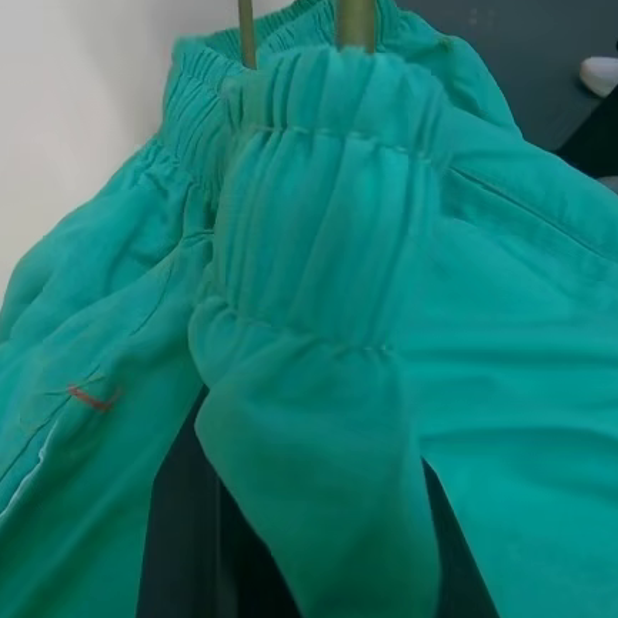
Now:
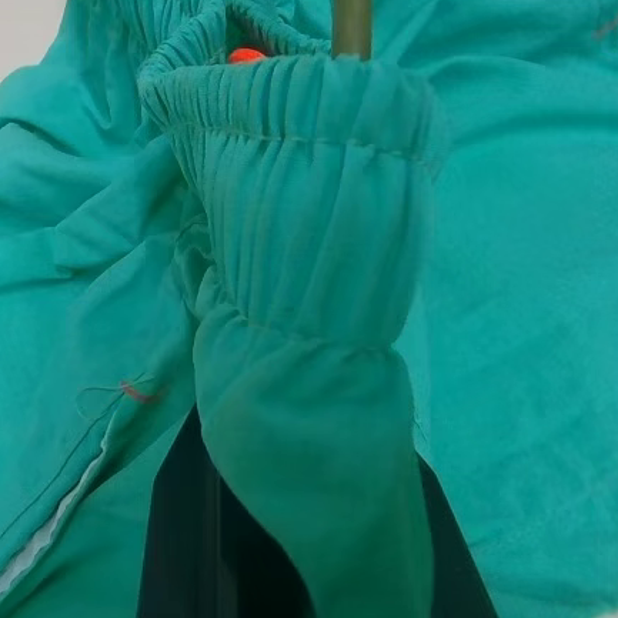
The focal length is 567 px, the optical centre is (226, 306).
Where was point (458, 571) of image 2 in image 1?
on the gripper
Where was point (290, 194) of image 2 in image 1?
moved
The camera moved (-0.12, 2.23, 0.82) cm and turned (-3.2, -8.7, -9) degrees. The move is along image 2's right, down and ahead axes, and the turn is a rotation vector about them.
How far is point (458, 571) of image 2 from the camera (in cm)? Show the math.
Same point in image 1: it moves with the camera, so can't triangulate
Estimated depth ≈ 5.9 cm
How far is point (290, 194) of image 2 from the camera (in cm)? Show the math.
Same point in image 1: it moved, so can't triangulate
Estimated depth ≈ 5.9 cm
